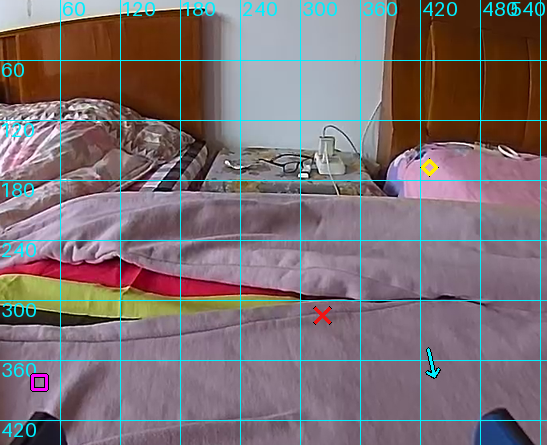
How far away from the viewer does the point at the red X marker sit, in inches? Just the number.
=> 14.6
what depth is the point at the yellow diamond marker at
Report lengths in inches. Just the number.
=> 52.4
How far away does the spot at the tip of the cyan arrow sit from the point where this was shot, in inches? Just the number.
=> 12.1
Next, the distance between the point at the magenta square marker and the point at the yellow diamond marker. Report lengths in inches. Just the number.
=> 47.9
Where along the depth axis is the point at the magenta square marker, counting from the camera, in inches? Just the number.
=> 12.0
